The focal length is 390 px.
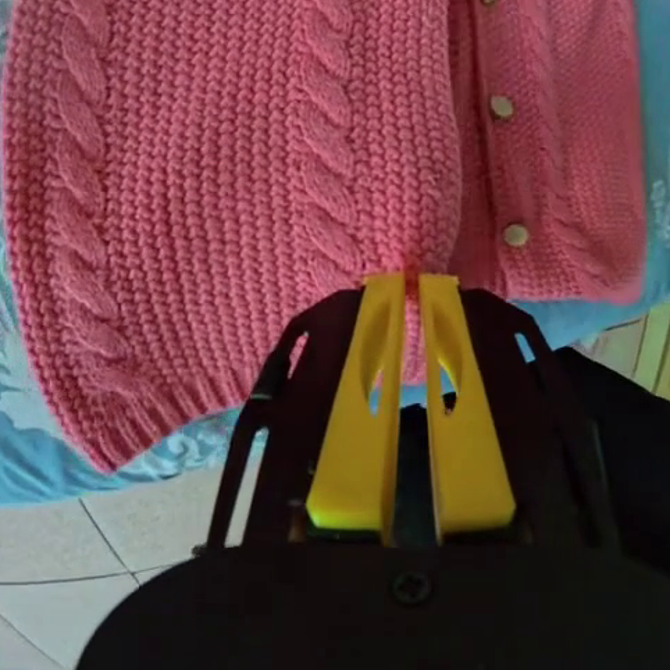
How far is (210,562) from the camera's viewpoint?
58mm

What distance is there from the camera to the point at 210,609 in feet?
0.169

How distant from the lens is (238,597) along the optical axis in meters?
0.053

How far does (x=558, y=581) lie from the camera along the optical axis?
46 millimetres

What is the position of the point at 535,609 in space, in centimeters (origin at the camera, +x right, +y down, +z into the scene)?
(2.6, 4.1, 4.4)

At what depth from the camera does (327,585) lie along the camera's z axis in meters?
0.053

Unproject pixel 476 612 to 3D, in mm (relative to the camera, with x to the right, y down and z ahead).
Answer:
(18, 40, 46)

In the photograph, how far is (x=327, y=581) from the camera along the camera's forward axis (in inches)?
2.10

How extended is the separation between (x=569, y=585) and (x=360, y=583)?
0.031m

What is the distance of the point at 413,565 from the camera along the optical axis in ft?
0.174

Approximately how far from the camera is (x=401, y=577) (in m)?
0.052

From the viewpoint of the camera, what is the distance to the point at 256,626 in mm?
49

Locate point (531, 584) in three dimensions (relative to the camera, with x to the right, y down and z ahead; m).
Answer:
(0.027, 0.038, 0.047)
